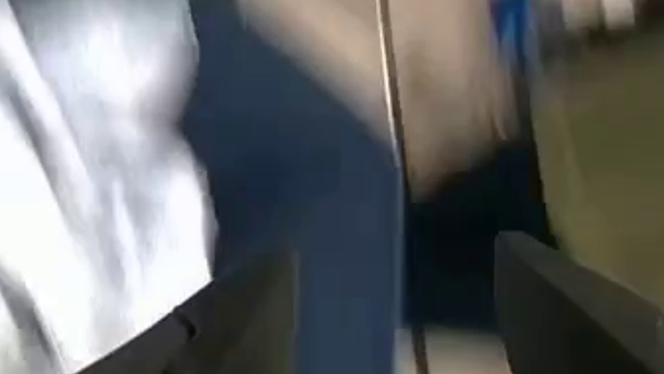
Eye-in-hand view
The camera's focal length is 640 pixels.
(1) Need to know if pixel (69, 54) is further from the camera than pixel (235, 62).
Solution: no
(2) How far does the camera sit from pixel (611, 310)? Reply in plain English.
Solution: Maybe 0.075 meters.
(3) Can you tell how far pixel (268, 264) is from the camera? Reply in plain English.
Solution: Around 0.092 meters.
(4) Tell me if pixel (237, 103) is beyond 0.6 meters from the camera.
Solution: no
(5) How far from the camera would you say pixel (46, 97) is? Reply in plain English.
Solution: About 0.247 meters.
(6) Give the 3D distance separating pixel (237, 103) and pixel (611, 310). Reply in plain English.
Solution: 0.255 meters or so.
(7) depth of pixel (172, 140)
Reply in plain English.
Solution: Somewhere near 0.275 meters.
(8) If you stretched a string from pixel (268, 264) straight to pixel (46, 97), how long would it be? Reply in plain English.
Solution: ~0.190 meters
